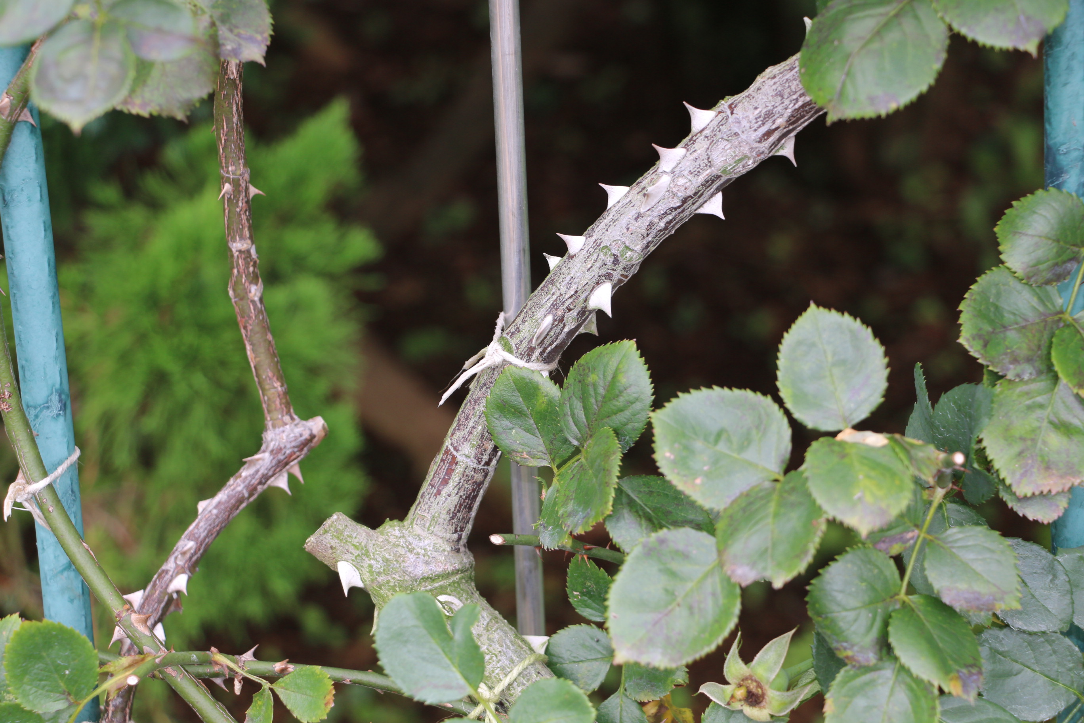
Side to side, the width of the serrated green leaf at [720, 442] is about 0.04 metres.
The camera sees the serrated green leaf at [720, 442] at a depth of 0.35 metres.
